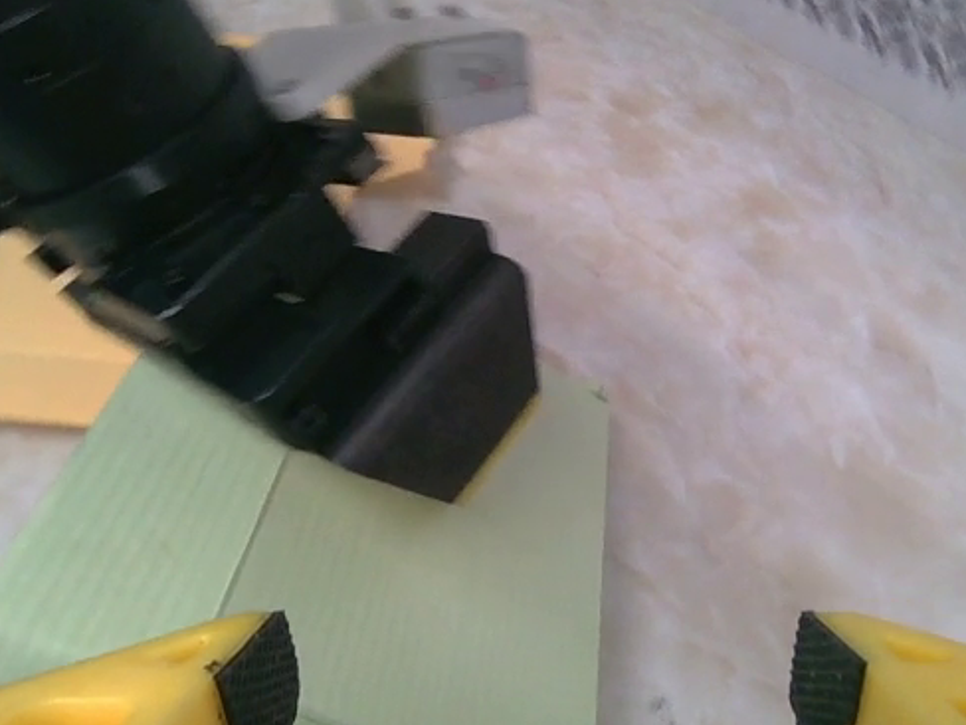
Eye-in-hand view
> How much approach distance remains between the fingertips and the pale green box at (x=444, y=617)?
Approximately 8 centimeters.
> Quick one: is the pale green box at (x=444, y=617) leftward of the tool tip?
Yes.
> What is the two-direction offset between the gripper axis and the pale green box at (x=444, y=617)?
Left by 2 centimeters; down by 7 centimeters.
